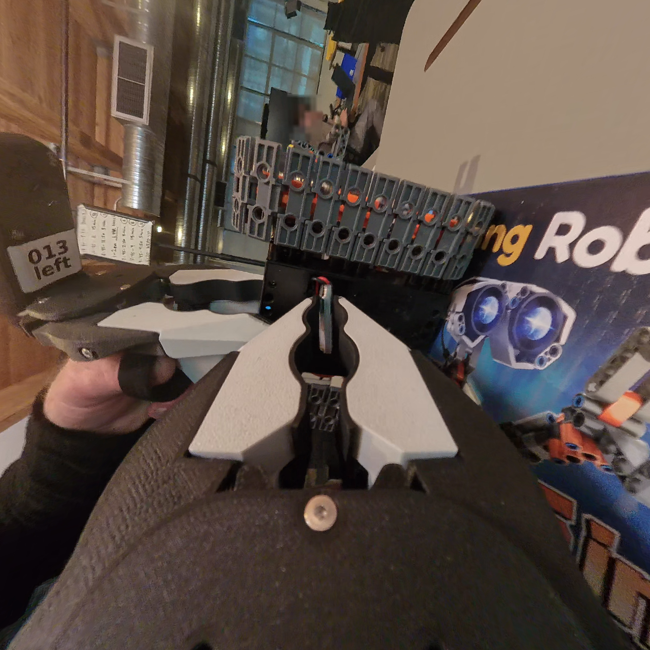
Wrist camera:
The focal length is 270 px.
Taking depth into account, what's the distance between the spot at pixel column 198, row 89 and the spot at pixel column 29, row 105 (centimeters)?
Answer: 368.8 cm.
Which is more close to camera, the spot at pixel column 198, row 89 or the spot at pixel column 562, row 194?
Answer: The spot at pixel column 562, row 194.
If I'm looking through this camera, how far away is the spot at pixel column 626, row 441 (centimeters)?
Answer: 7.5 cm.
